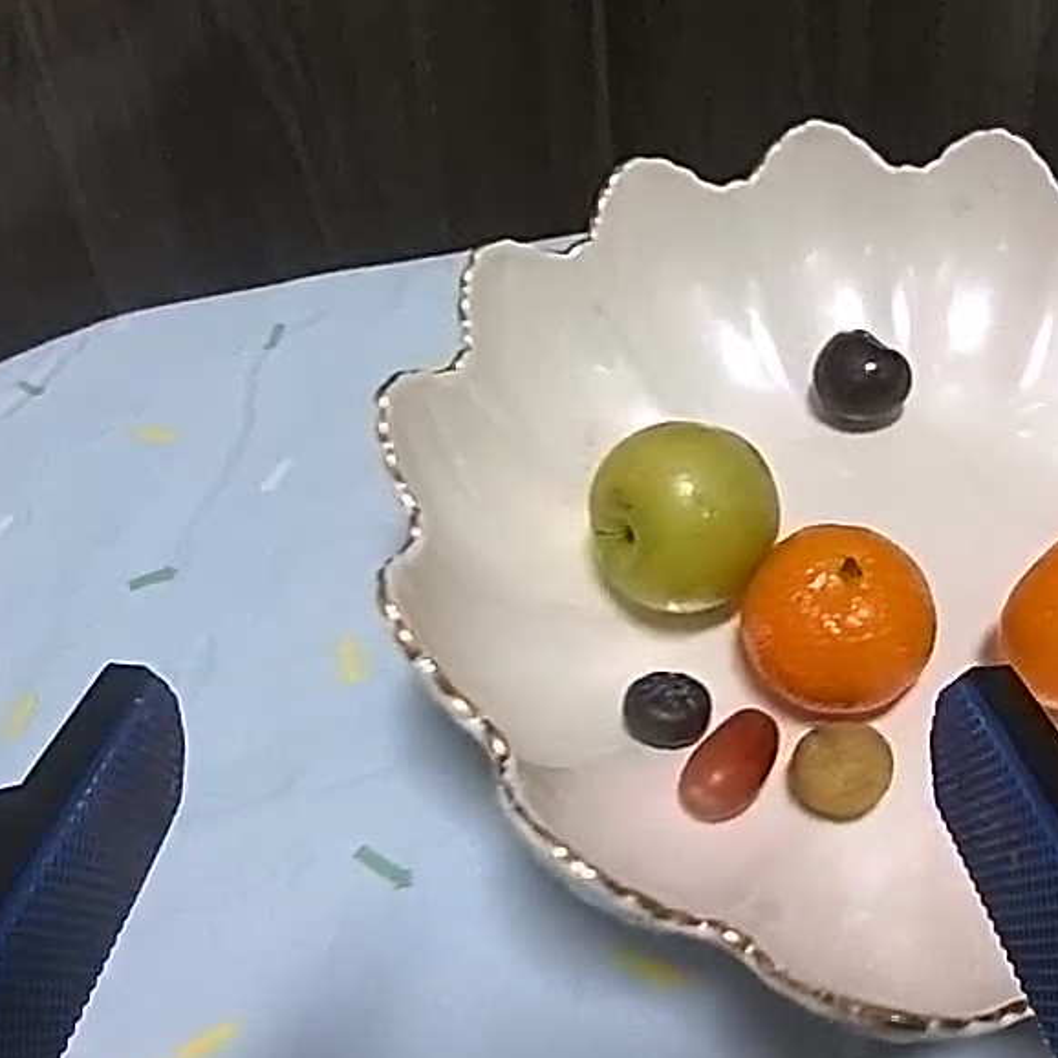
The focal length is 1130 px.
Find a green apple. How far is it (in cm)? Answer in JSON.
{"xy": [685, 517], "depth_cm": 26.8}
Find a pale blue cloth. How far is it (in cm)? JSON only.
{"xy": [205, 454], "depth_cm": 35.8}
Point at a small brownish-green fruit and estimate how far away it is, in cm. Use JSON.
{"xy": [842, 769], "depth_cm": 23.6}
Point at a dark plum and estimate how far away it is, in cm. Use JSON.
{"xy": [863, 379], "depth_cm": 32.9}
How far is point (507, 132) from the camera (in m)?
0.64
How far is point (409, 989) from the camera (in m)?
0.22
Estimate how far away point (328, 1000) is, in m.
0.22
